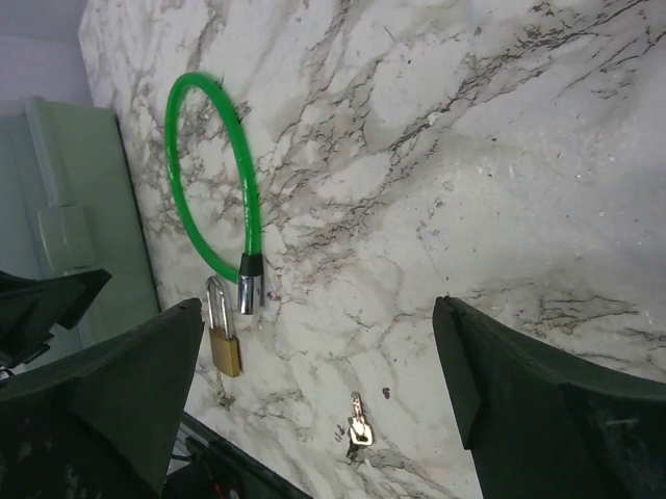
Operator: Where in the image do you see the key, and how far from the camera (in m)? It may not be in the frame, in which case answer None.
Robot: (358, 428), 0.324 metres
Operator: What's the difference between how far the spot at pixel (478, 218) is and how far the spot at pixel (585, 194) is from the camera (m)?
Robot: 0.040 metres.
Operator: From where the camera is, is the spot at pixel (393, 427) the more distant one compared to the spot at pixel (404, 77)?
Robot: Yes.
